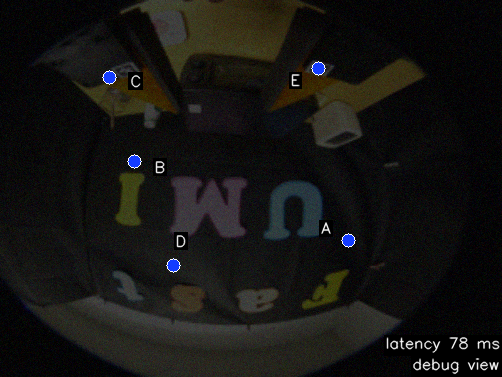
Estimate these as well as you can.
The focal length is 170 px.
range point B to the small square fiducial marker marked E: 35.7in
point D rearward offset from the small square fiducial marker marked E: 26.0in
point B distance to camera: 28.2in
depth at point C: 1.8in
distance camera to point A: 33.8in
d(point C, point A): 44.4in
